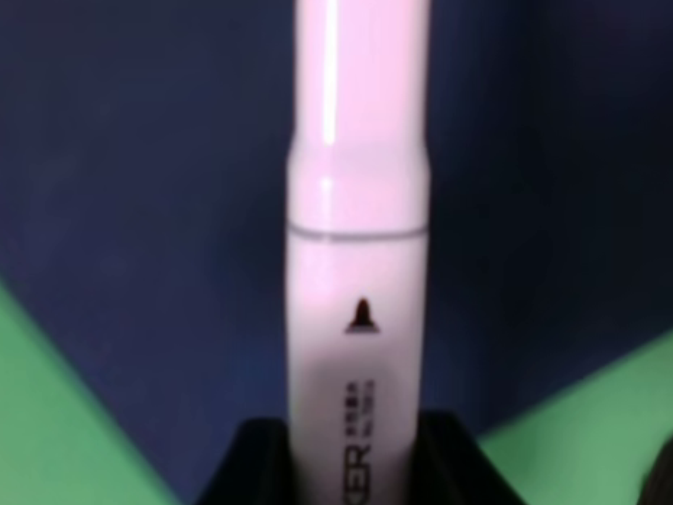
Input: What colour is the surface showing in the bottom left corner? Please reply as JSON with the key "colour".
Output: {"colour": "green"}
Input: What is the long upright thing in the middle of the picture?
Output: It is a marker pen.
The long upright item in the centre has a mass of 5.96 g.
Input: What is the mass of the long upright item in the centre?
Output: 5.96 g
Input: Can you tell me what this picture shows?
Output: A close-up of a pale pink and white marker pen between two dark gripper fingers, with a dark navy area and a green surface behind it.
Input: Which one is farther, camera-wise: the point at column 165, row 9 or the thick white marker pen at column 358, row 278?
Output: The point at column 165, row 9
